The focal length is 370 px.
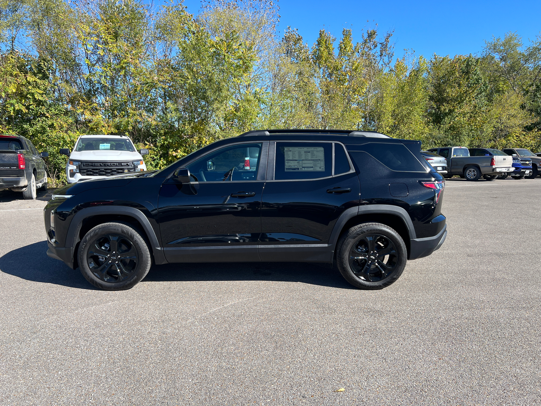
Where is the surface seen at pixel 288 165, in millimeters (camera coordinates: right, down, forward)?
(205, -419, 4195)

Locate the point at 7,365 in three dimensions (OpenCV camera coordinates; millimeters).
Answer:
(-1915, 1182, 2697)

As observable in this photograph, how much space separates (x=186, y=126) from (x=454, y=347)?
45.4 ft

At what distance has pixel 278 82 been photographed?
22.7 metres

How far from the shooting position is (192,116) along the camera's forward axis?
15258 mm

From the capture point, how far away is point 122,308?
3.69 meters

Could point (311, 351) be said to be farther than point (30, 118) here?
No

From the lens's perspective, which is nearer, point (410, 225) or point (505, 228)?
point (410, 225)

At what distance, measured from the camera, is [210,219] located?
13.3 ft

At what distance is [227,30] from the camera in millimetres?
17406

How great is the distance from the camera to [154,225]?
4.07 metres

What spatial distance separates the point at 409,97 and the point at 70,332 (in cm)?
3051

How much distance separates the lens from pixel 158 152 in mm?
15625

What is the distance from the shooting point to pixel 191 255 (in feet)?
13.5

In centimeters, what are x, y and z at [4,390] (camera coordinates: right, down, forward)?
(-174, 123, 242)

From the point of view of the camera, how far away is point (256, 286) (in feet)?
14.0

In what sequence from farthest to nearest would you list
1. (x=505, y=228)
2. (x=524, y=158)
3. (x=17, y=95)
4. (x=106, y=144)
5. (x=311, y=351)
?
(x=524, y=158), (x=17, y=95), (x=106, y=144), (x=505, y=228), (x=311, y=351)

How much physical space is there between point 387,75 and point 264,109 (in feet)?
55.8

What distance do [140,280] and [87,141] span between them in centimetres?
854

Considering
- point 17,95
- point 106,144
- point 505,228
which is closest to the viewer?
point 505,228

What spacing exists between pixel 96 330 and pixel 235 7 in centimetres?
1906

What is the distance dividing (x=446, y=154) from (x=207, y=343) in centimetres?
2113

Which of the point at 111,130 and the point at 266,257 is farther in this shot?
the point at 111,130
